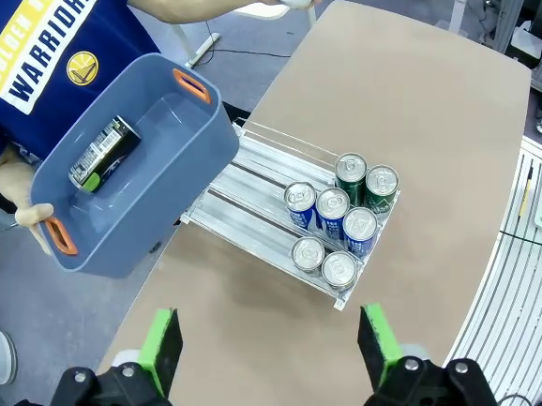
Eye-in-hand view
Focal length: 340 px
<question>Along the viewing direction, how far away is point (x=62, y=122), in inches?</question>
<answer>21.4 in.</answer>
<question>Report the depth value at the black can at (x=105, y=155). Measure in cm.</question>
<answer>47.2 cm.</answer>
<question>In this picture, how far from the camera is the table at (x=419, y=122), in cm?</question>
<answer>66.7 cm.</answer>
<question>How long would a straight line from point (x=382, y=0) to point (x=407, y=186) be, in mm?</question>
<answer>2059 mm.</answer>
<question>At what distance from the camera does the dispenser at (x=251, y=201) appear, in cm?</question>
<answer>68.3 cm.</answer>
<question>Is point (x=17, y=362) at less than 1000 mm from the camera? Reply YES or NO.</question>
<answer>NO.</answer>
